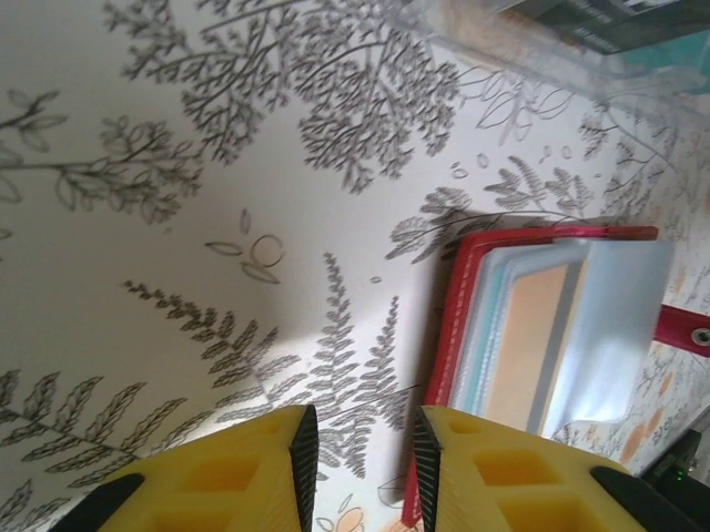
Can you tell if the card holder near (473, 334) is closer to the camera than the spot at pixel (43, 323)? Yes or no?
no
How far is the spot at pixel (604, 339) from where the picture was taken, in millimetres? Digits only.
197
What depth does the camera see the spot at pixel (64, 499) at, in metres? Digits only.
0.083
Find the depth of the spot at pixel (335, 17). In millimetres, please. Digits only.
88
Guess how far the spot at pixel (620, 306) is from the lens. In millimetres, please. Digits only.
197
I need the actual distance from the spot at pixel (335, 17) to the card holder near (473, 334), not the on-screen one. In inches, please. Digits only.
3.6
